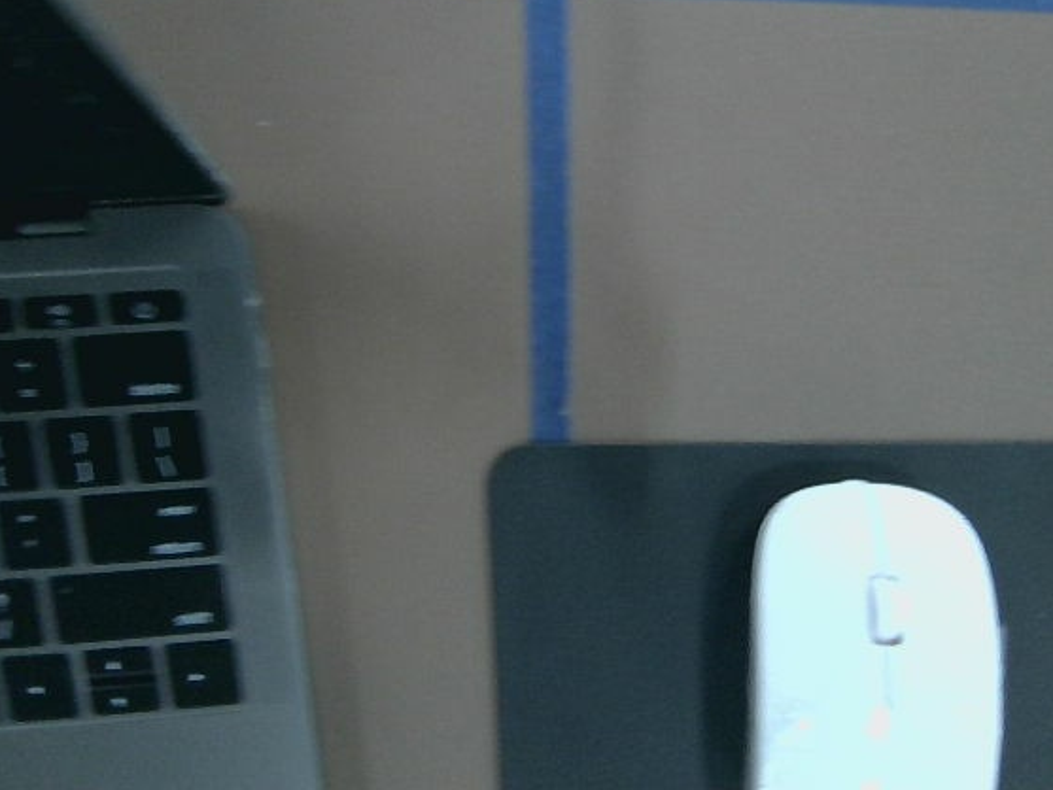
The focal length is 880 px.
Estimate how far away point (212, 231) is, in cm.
19.9
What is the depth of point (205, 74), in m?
0.20
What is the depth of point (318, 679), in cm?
21.9
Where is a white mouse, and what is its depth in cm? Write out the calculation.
Pixel: (874, 611)
Endpoints: (753, 635), (1001, 635)
Apparent span = 1001 - 753 = 248 px
Real span ≈ 5.9 cm
Depth = focal length · real span / apparent span = 880 · 5.9 / 248 = 20.9 cm
